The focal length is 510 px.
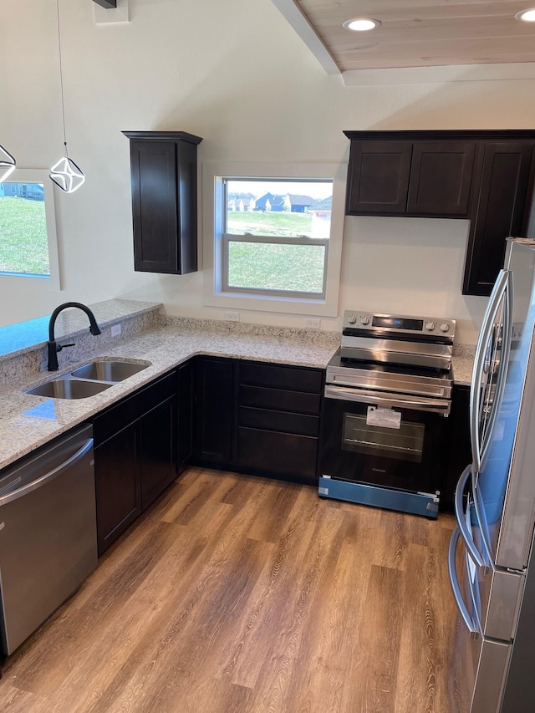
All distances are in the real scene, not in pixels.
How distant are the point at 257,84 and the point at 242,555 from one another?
305 centimetres

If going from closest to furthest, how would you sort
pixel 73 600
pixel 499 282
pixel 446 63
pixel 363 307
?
pixel 499 282, pixel 73 600, pixel 446 63, pixel 363 307

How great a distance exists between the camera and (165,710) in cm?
185

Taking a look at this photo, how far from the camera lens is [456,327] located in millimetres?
3451

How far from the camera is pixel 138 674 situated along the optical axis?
1.99m

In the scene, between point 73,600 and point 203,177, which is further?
point 203,177

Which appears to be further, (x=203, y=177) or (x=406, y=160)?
(x=203, y=177)

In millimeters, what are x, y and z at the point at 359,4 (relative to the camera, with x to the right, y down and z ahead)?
(390, -1484, 2143)

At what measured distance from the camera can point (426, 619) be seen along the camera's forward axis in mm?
2330

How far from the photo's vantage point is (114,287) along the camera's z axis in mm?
4160

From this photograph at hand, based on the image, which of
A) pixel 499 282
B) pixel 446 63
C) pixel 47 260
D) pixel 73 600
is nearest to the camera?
pixel 499 282

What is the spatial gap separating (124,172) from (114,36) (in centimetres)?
94

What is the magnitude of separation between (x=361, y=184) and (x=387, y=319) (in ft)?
3.03

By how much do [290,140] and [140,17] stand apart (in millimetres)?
1400

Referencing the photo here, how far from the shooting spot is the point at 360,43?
2.68 metres

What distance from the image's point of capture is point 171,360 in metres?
3.15

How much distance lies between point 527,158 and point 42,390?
118 inches

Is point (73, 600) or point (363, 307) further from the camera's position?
point (363, 307)

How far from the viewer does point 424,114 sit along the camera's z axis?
3.24 metres

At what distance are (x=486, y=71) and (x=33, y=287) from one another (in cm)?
376

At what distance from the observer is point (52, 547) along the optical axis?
2129 mm

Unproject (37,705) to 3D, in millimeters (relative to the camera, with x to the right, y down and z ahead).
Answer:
(-839, 1270, 1852)

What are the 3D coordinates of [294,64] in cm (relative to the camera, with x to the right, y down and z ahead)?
(18, -196, 341)
